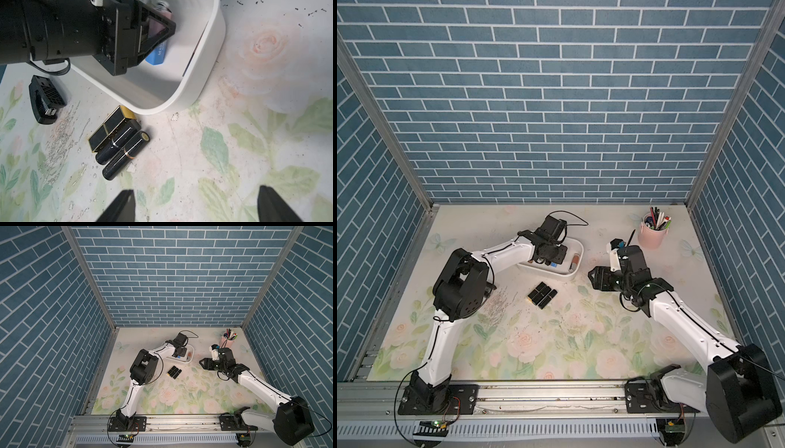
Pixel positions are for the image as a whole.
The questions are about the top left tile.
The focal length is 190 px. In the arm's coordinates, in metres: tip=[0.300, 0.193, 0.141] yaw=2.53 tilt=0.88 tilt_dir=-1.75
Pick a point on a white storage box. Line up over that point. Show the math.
White storage box: pixel (212, 26)
Where the gripper would land: (247, 173)
Error right in the picture ≈ -0.013 m
Error up in the picture ≈ 0.133 m
Picture right, in the arm's axes = (cos(yaw), sin(yaw)) = (cos(2.53), sin(2.53)) = (-0.819, 0.574)
Picture up, in the arm's axes = (-sin(yaw), cos(yaw)) = (-0.574, -0.819)
Move = error right · picture right + error up · picture up = -0.013 · (-0.819, 0.574) + 0.133 · (-0.574, -0.819) = (-0.066, -0.116) m
Goal = tip + move = (0.300, 0.193) + (-0.066, -0.116) = (0.234, 0.077) m
Distance to move = √((-0.066)² + (-0.116)²) = 0.133 m
Already lined up (within 0.02 m)? 0.133 ≥ 0.02, so no
